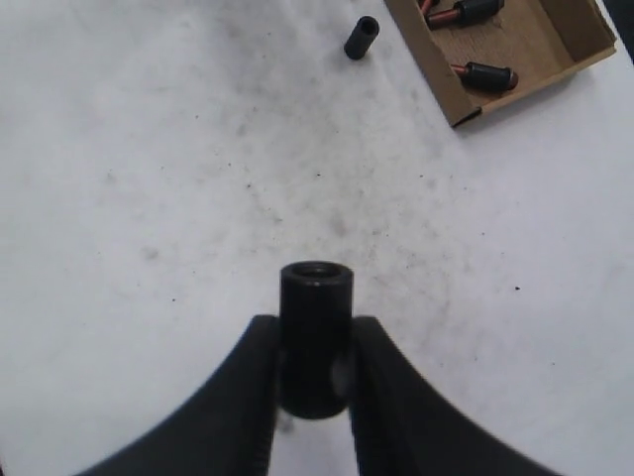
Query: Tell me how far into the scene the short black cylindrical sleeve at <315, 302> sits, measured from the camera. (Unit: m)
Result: 0.109 metres
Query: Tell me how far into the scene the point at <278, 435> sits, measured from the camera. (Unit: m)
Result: 0.327 metres
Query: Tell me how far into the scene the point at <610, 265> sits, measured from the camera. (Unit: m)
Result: 0.417 metres
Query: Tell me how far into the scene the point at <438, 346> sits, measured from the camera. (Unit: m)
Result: 0.366 metres
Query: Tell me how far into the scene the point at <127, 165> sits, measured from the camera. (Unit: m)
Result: 0.336 metres
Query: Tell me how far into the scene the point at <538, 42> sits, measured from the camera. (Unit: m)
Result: 0.441 metres
